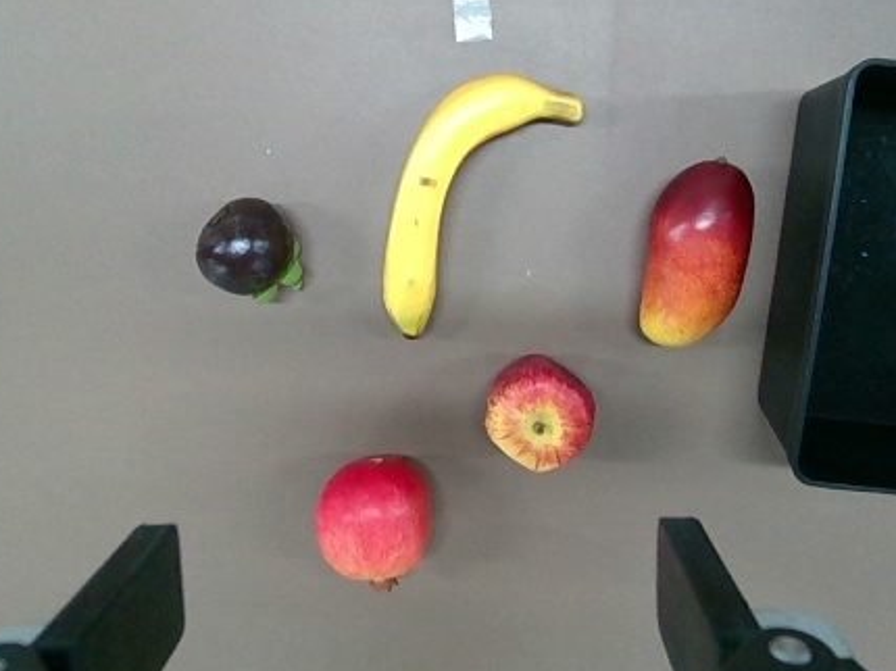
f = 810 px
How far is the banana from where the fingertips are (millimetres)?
That's about 365 millimeters.
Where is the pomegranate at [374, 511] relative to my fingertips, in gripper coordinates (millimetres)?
Move the gripper 54 millimeters left, 141 millimeters down and 331 millimeters forward.
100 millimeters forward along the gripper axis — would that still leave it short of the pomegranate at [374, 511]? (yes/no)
Yes.
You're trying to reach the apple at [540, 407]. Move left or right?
Right, judging by the image.
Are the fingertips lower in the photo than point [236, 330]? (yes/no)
Yes.
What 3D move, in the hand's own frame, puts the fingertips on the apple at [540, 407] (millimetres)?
Measured from the fingertips in the end effector's frame, the apple at [540, 407] lies 50 millimeters right, 72 millimeters down and 325 millimeters forward.
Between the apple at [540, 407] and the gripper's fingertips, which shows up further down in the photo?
In the photo, the gripper's fingertips appear further down.
